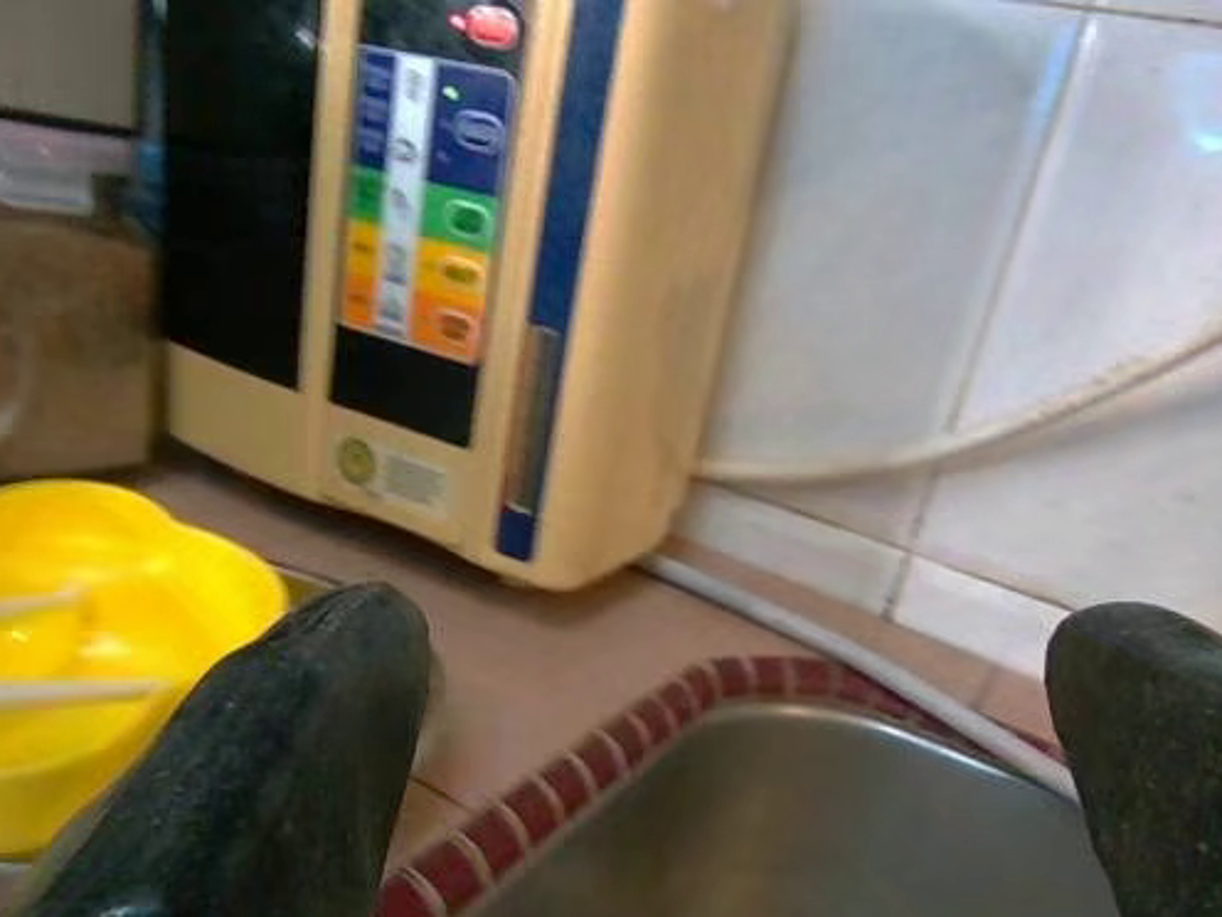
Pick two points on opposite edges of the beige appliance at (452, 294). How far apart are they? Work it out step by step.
Actual size: about 24.2 cm
Edges: (166, 294), (730, 294)
Apparent size = 730 - 166 = 564 px
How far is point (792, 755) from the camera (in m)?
0.404
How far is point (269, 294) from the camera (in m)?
0.393
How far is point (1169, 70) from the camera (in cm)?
38.5
